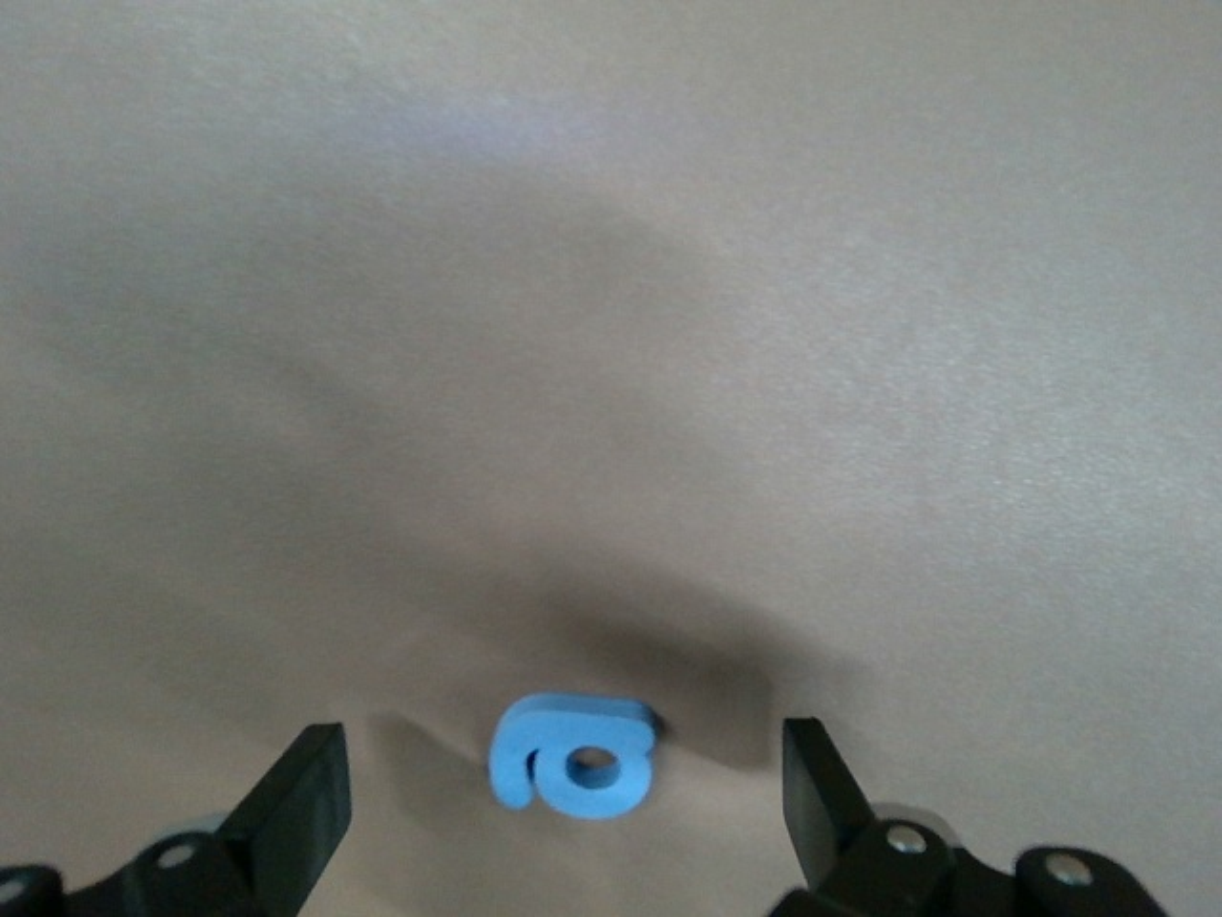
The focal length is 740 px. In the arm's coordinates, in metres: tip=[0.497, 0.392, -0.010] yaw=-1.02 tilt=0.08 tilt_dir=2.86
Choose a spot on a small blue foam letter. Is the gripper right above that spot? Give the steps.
Small blue foam letter: pixel (541, 736)
Going straight down, the gripper lands at: (566, 730)
Error right in the image ≈ -0.004 m
Error up in the image ≈ 0.007 m
Image right, in the arm's axes = (cos(yaw), sin(yaw)) = (cos(-1.02), sin(-1.02)) = (0.523, -0.852)
Image up, in the arm's axes = (-sin(yaw), cos(yaw)) = (0.852, 0.523)
Move = error right × image right + error up × image up = -0.004 × (0.523, -0.852) + 0.007 × (0.852, 0.523) = (0.004, 0.007) m
Goal = tip + move = (0.497, 0.392) + (0.004, 0.007) = (0.501, 0.399) m
Distance to move = √(0.004² + 0.007²) = 0.008 m
Lined up (within 0.02 m)? 0.008 < 0.02, so yes
